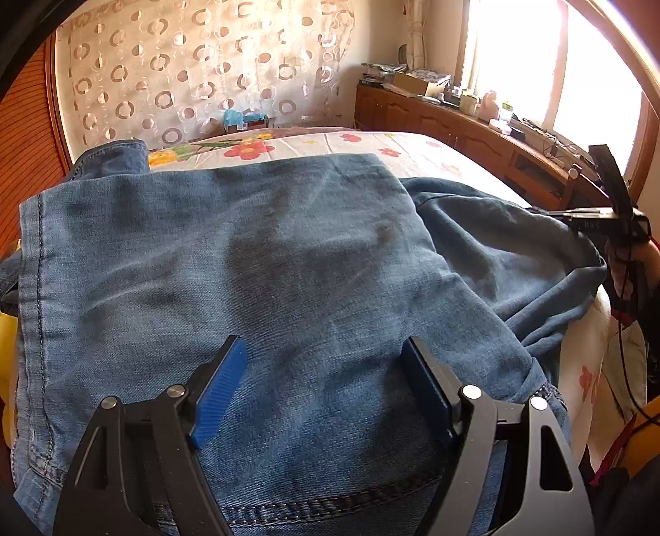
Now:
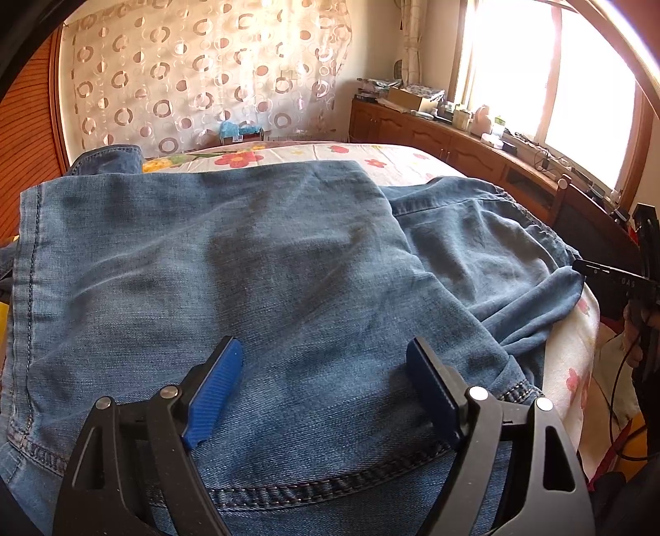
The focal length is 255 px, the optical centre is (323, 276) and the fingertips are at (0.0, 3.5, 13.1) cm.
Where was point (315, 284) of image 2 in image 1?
[343, 286]
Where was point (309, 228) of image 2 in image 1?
[334, 228]
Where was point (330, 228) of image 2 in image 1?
[356, 227]
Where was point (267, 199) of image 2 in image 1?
[287, 197]
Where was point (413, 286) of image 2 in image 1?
[440, 289]
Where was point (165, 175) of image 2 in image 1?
[175, 174]
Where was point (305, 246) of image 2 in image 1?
[331, 248]
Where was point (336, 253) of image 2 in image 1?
[364, 254]
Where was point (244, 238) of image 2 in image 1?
[267, 241]
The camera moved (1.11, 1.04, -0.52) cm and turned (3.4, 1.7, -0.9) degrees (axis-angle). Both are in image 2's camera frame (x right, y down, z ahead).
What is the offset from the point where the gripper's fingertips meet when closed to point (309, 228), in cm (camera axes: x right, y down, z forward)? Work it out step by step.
Same point in image 1: (334, 228)
Lens distortion: small
Corrected for the turn = (334, 228) rotated by (-3.4, -1.7, 0.9) degrees = (327, 244)
Shift in x = 327 - 309 = 18 px
Pixels from centre = 327 - 323 = 4 px
Depth = (focal length * move right - pixels from centre * move ahead) / shift = (255 * 1.11 - 4 * (-0.52)) / 18 = (283.05 - (-2.08)) / 18 = 285.13 / 18 = 15.8 cm
Right of the camera = (x - centre x) * depth / focal length = (309 - 323) * 15.8 / 255 = -0.9 cm
Down from the camera = (y - centre y) * depth / focal length = (228 - 276) * 15.8 / 255 = -3.0 cm
From the fingertips = (right, down, depth) - fingertips = (-0.9, -3.0, 15.8) - (0.0, 3.5, 13.1) = (-0.9, -6.5, 2.7) cm
Between the fingers? no
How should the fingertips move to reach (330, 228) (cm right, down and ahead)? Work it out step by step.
Same point in image 1: (356, 227)
Lens distortion: small
Corrected for the turn = (356, 227) rotated by (-3.4, -1.7, 0.9) degrees = (349, 243)
Shift in x = 349 - 330 = 19 px
Pixels from centre = 349 - 323 = 26 px
Depth = (focal length * move right - pixels from centre * move ahead) / shift = (255 * 1.11 - 26 * (-0.52)) / 19 = (283.05 - (-13.52)) / 19 = 296.57 / 19 = 15.6 cm
Right of the camera = (x - centre x) * depth / focal length = (330 - 323) * 15.6 / 255 = 0.4 cm
Down from the camera = (y - centre y) * depth / focal length = (228 - 276) * 15.6 / 255 = -2.9 cm
From the fingertips = (right, down, depth) - fingertips = (0.4, -2.9, 15.6) - (0.0, 3.5, 13.1) = (0.4, -6.4, 2.5) cm
Between the fingers? no
